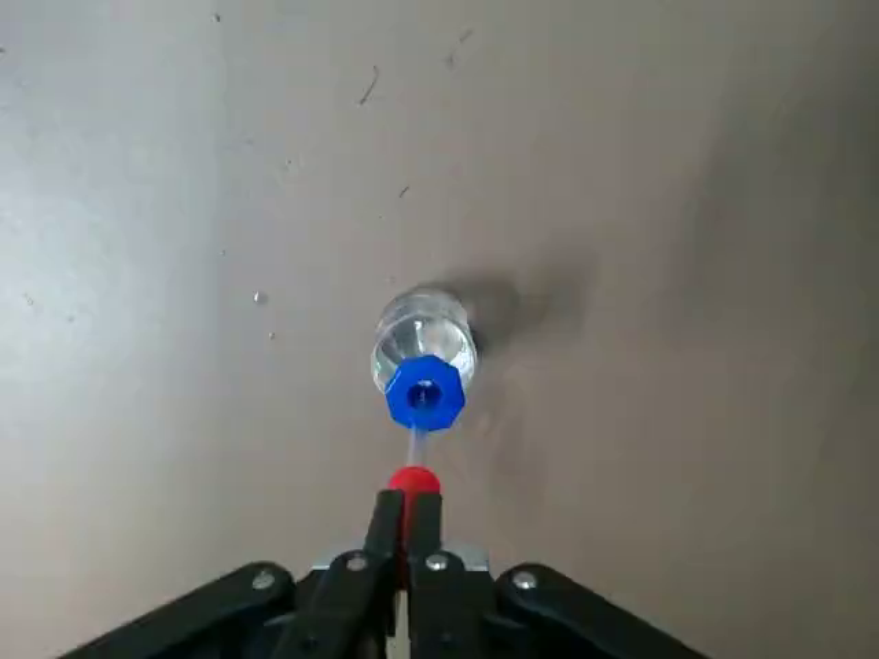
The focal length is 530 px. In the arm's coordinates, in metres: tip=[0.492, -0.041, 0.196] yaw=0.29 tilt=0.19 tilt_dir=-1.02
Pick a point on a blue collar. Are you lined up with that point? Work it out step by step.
Blue collar: pixel (422, 393)
Going straight down, the gripper lands at: (413, 395)
Error right in the image ~ 0.004 m
Error up in the image ~ -0.001 m
Image right, in the arm's axes = (cos(yaw), sin(yaw)) = (cos(0.29), sin(0.29)) = (0.958, 0.286)
Image up, in the arm's axes = (-sin(yaw), cos(yaw)) = (-0.286, 0.958)
Move = error right * image right + error up * image up = 0.004 * (0.958, 0.286) + (-0.001) * (-0.286, 0.958) = (0.004, 0.000) m
Target = tip + move = (0.492, -0.041) + (0.004, 0.000) = (0.496, -0.041) m
Distance to move = sqrt(0.004**2 + 0.000**2) = 0.004 m
Lined up (within 0.02 m)? 0.004 < 0.02, so yes
